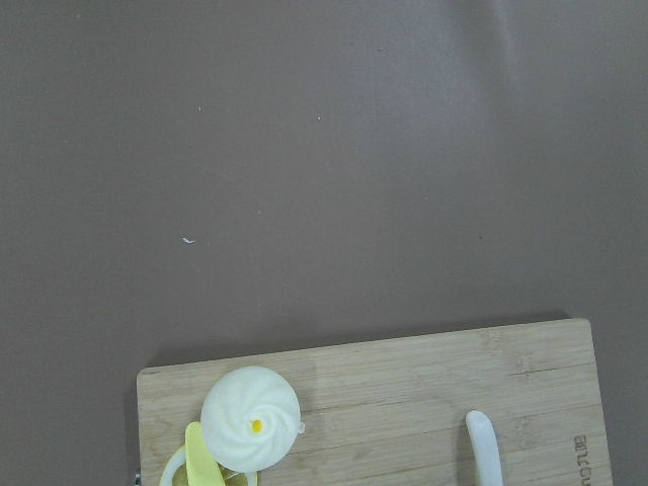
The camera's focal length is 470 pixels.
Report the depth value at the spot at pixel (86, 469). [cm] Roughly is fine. The camera is 29 cm from the spot at pixel (86, 469).
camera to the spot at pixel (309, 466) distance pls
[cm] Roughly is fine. It's about 31 cm away.
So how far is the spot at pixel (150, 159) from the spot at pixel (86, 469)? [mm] 202 mm
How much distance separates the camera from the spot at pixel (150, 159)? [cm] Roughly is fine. It's 32 cm away.
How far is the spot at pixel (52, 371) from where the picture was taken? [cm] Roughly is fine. The depth is 29 cm.
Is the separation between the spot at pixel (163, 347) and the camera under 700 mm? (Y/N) Y
